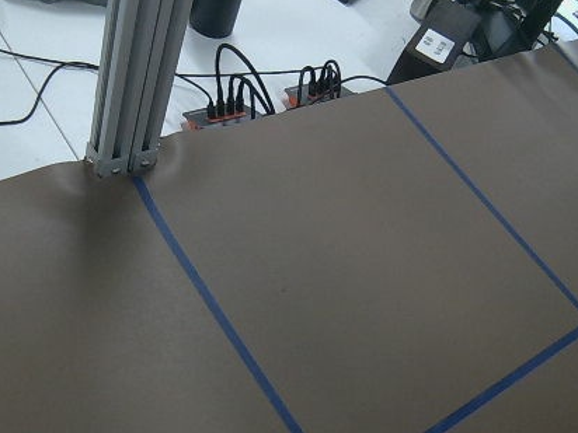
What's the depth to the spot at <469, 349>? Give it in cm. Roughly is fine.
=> 66 cm.
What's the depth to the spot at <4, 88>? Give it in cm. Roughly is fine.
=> 82 cm.
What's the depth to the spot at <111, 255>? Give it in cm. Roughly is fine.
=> 59 cm.
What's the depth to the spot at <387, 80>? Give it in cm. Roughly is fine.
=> 109 cm.
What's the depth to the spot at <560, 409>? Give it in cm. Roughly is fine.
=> 65 cm.
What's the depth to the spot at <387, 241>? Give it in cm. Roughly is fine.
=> 72 cm.
